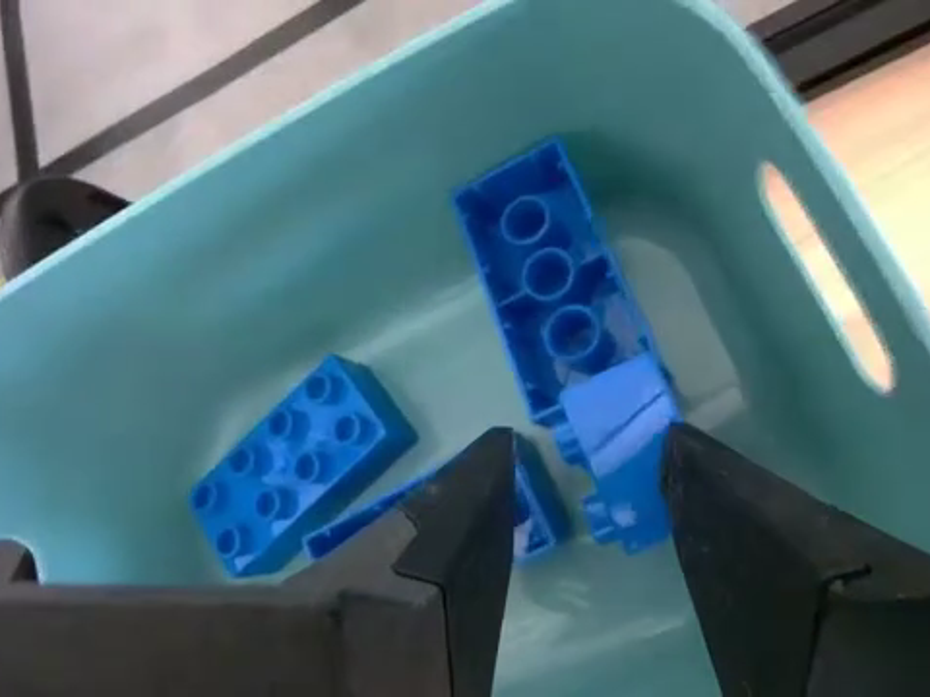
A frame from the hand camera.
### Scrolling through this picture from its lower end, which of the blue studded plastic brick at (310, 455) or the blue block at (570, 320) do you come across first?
The blue studded plastic brick

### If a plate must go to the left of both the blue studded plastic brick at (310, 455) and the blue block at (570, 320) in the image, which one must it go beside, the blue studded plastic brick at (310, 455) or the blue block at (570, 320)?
The blue studded plastic brick

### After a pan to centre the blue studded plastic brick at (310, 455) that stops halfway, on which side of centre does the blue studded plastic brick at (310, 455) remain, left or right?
Left

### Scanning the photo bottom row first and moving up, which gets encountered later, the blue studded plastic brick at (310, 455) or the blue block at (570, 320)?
The blue block

